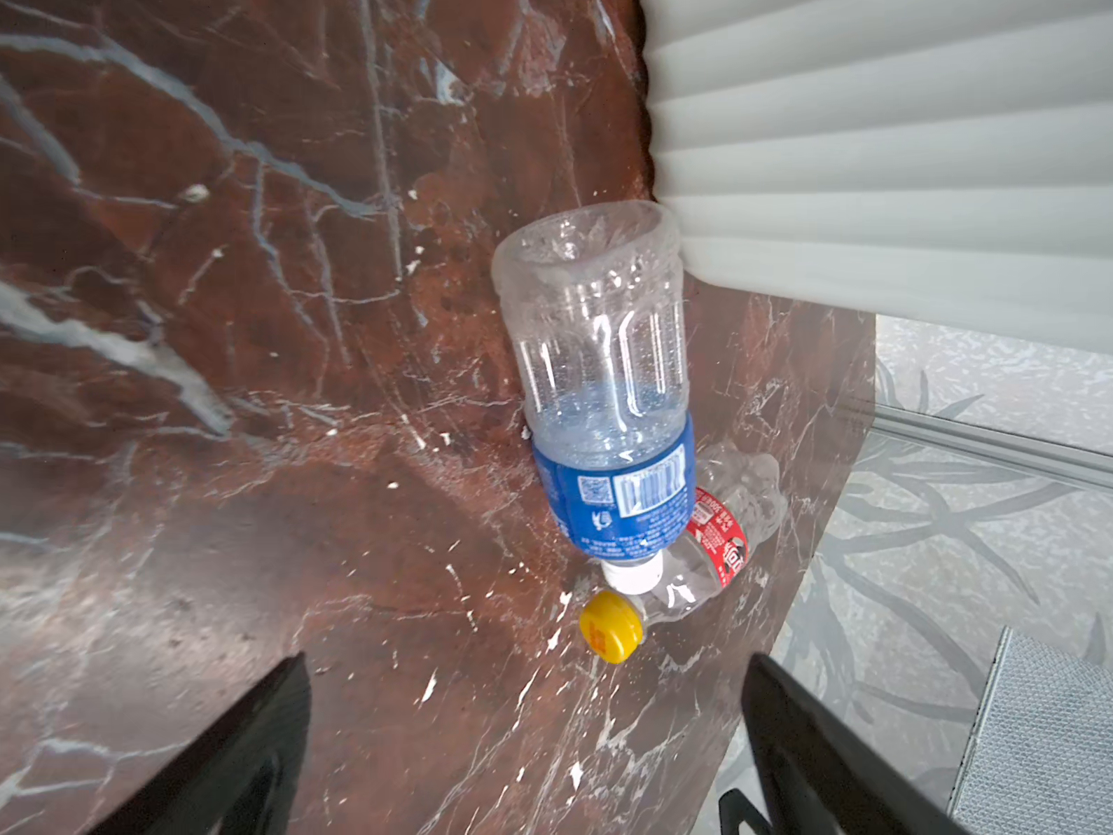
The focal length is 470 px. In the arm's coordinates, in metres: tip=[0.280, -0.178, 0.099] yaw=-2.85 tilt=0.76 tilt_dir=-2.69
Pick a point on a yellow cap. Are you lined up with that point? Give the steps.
Yellow cap: at (612, 626)
Where the gripper would land if lowered vertically: (331, 505)
Gap right in the image ≈ 0.107 m
Gap up in the image ≈ -0.089 m
Image right, in the arm's axes = (cos(yaw), sin(yaw)) = (cos(-2.85), sin(-2.85)) = (-0.958, -0.287)
Image up, in the arm's axes = (-sin(yaw), cos(yaw)) = (0.287, -0.958)
Move = gap right · image right + gap up · image up = 0.107 · (-0.958, -0.287) + (-0.089) · (0.287, -0.958) = (-0.128, 0.055) m
Goal = tip + move = (0.280, -0.178) + (-0.128, 0.055) = (0.152, -0.123) m
Length of the move = √((-0.128)² + 0.055²) = 0.139 m
Lined up (within 0.02 m)? 0.139 ≥ 0.02, so no
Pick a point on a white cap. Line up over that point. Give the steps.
White cap: at (631, 576)
Where the gripper would land if lowered vertically: (331, 505)
Gap right in the image ≈ 0.115 m
Gap up in the image ≈ -0.064 m
Image right, in the arm's axes = (cos(yaw), sin(yaw)) = (cos(-2.85), sin(-2.85)) = (-0.958, -0.287)
Image up, in the arm's axes = (-sin(yaw), cos(yaw)) = (0.287, -0.958)
Move = gap right · image right + gap up · image up = 0.115 · (-0.958, -0.287) + (-0.064) · (0.287, -0.958) = (-0.129, 0.028) m
Goal = tip + move = (0.280, -0.178) + (-0.129, 0.028) = (0.151, -0.150) m
Length of the move = √((-0.129)² + 0.028²) = 0.132 m
Lined up already (within 0.02 m)? 0.132 ≥ 0.02, so no
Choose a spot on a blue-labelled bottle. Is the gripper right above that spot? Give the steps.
Blue-labelled bottle: at (589, 276)
Where the gripper would land if lowered vertically: (331, 505)
Gap right in the image ≈ 0.067 m
Gap up in the image ≈ 0.068 m
Image right, in the arm's axes = (cos(yaw), sin(yaw)) = (cos(-2.85), sin(-2.85)) = (-0.958, -0.287)
Image up, in the arm's axes = (-sin(yaw), cos(yaw)) = (0.287, -0.958)
Move = gap right · image right + gap up · image up = 0.067 · (-0.958, -0.287) + 0.068 · (0.287, -0.958) = (-0.045, -0.084) m
Goal = tip + move = (0.280, -0.178) + (-0.045, -0.084) = (0.235, -0.262) m
Length of the move = √((-0.045)² + (-0.084)²) = 0.095 m
Lined up (within 0.02 m)? 0.095 ≥ 0.02, so no
